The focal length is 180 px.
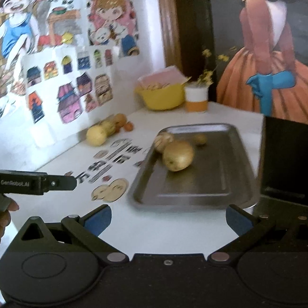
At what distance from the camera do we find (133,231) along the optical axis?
0.749ft

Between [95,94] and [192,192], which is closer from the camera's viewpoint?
[192,192]

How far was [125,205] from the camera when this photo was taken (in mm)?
273

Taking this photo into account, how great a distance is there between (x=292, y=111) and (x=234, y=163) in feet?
2.221

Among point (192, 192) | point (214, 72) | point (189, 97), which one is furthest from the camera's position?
point (214, 72)

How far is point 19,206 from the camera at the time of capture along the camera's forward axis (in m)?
0.293

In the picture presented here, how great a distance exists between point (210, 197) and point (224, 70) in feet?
2.522

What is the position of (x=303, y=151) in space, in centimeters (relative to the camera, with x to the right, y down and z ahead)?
(80.6, -2.7, 70.9)

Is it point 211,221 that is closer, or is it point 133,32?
point 211,221

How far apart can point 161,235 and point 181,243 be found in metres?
0.029

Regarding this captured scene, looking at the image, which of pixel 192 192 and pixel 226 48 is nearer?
pixel 192 192

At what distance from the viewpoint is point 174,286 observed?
0.040 meters

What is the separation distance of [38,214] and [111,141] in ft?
0.928

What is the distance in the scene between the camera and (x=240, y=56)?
2.274 feet

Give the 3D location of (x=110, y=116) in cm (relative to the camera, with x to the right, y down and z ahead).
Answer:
(-15.5, -13.3, 60.7)

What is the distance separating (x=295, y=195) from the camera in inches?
33.12

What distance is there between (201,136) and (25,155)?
451mm

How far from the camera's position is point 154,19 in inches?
24.60

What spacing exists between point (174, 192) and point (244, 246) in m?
0.228

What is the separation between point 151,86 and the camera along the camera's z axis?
59.4 centimetres

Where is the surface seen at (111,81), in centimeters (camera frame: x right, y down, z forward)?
(-15.4, -25.6, 57.4)

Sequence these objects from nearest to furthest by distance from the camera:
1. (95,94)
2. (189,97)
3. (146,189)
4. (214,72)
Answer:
(146,189) → (95,94) → (189,97) → (214,72)

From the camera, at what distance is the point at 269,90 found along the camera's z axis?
2.256 feet
